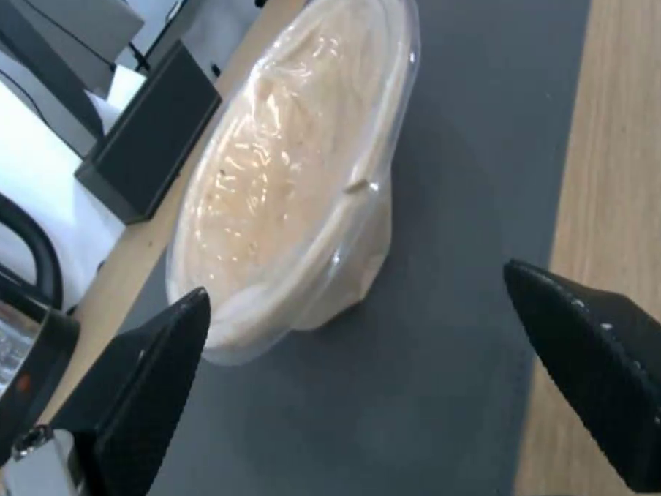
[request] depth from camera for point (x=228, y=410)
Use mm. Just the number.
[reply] 206
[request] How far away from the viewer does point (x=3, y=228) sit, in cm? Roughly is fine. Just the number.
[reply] 46
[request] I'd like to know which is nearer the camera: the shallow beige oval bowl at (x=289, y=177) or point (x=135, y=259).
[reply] shallow beige oval bowl at (x=289, y=177)
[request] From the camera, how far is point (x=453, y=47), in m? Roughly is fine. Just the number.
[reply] 0.24
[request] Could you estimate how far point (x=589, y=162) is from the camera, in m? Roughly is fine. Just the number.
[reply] 0.14
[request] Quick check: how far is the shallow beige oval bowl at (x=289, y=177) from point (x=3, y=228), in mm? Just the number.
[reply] 470
